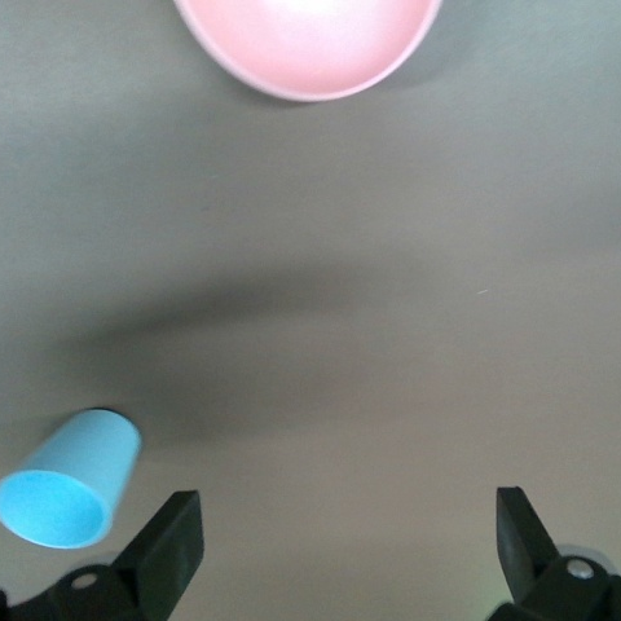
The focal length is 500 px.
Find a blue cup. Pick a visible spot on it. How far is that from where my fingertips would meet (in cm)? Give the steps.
Where the fingertips would meet: at (351, 494), depth: about 16.4 cm
Blue cup: at (58, 501), depth: about 37.6 cm
Forward = object depth - fingertip depth = 37.6 - 16.4 = 21.2 cm
Right of the fingertips: about -23.7 cm
Down from the fingertips: about 8.4 cm
Distance = sqrt(forward^2 + right^2 + down^2) = sqrt(21.2^2 + (-23.7)^2 + 8.4^2) = 32.9 cm
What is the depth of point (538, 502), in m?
0.473
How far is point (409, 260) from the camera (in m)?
0.361
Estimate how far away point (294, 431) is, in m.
0.431
